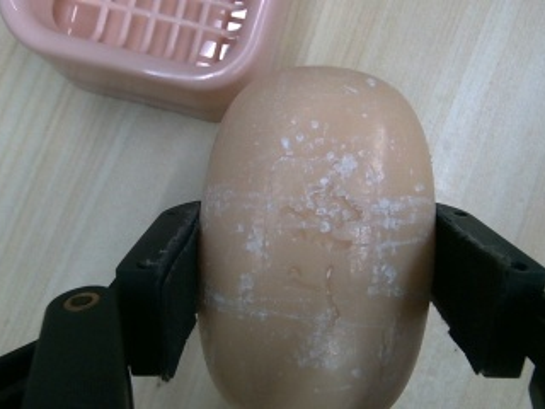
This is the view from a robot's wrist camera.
Operator: How far apart, point to point, are the point at (423, 309) and the point at (143, 161) in centimetres? Use a full sentence.
Robot: The 3D distance between the point at (423, 309) and the point at (143, 161) comes to 11.2 centimeters.
Operator: How far apart, point to point, are the point at (99, 311) and the point at (22, 334) in centimetres? Use a full sentence.
Robot: The 3D distance between the point at (99, 311) and the point at (22, 334) comes to 11.0 centimeters.
Operator: How far apart, point to point, are the point at (419, 67) and the point at (377, 287) in centimetres? Use a full sentence.
Robot: The 3D distance between the point at (419, 67) and the point at (377, 287) comes to 10.6 centimeters.
Operator: I need to know which is nearer the camera, the point at (423, 309) or the point at (143, 161). Use a full sentence.
Robot: Between the point at (423, 309) and the point at (143, 161), the one closer to the camera is the point at (423, 309).
Operator: If I'm looking through this camera, how far away is the point at (419, 67) in centimetres? Use a full sentence.
Robot: The camera is separated from the point at (419, 67) by 14.4 centimeters.
Operator: Which of these two is further from the camera: the point at (99, 311), the point at (22, 334)? Use a full sentence.
Robot: When the point at (99, 311) and the point at (22, 334) are compared by camera distance, the farther is the point at (22, 334).
Operator: Estimate how far from the lens the point at (314, 319) is. Use centimetres. Use a full sentence.
Robot: Seen from the camera, the point at (314, 319) lies at a depth of 7.2 centimeters.
Operator: How far into the scene is the point at (377, 287), counting from the camera in centimetres? Use a full sentence.
Robot: The image puts the point at (377, 287) at a depth of 7.4 centimeters.
